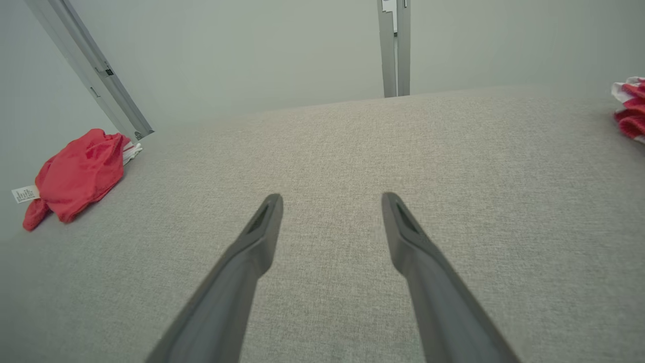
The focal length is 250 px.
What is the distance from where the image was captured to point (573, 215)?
0.624 ft

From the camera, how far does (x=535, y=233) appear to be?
18.6 centimetres

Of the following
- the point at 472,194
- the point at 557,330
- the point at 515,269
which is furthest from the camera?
the point at 472,194

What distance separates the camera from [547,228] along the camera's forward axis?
0.188 meters

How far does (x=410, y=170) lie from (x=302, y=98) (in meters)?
0.629

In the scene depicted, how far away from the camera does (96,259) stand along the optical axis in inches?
11.05

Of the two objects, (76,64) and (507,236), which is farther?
(76,64)

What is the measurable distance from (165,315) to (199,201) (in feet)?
0.433

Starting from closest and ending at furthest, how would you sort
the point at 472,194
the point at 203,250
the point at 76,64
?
1. the point at 472,194
2. the point at 203,250
3. the point at 76,64

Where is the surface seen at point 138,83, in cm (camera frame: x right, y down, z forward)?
(-69.5, -36.9, 92.0)

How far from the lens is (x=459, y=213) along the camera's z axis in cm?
21.3

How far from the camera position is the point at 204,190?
0.325 m

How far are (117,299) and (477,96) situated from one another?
53.0 cm

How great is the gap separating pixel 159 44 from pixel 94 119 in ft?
1.135

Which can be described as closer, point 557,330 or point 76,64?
point 557,330

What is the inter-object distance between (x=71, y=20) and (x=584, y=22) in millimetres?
1461

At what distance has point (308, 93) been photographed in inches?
31.46

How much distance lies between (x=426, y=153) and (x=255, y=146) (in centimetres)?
24.6

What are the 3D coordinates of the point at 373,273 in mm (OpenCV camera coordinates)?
(40, 72, 194)

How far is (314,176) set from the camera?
295 millimetres

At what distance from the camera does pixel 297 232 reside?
238mm

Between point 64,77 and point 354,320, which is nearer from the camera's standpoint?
point 354,320

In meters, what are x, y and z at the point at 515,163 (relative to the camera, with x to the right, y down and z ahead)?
(0.191, -0.017, 0.242)
